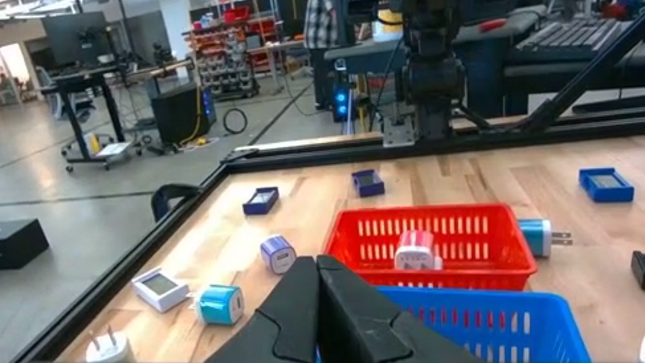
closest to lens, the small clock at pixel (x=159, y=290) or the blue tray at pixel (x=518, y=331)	The blue tray.
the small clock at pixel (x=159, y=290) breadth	0.03 m.
